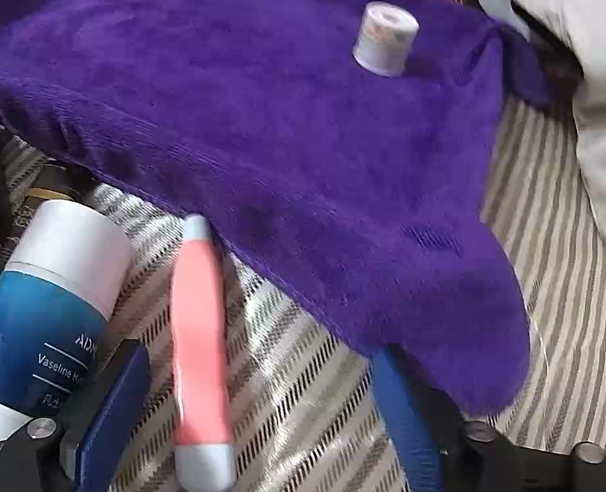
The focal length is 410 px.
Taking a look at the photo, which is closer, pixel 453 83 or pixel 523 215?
pixel 523 215

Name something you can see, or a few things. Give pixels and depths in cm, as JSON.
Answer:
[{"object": "pink tube", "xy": [200, 323], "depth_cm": 11.2}]

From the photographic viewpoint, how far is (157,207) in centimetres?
14.3

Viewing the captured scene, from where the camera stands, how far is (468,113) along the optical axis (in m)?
0.167

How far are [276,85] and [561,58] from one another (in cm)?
17.9

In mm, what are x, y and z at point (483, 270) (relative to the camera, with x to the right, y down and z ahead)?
(50, 7, 105)

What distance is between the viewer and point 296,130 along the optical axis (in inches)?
6.76

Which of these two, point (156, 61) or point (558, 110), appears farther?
point (558, 110)

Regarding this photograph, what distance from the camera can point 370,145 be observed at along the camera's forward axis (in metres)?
0.173

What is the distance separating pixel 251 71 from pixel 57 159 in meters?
0.104

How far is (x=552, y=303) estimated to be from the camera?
0.151 m

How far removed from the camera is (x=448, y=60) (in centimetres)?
22.1

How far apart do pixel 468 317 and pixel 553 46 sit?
197 mm

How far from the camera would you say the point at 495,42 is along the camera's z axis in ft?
0.638

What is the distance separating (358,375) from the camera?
0.405 ft

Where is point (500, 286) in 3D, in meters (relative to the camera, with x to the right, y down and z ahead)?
(0.058, 0.012, 0.108)

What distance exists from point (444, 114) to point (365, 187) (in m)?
0.076
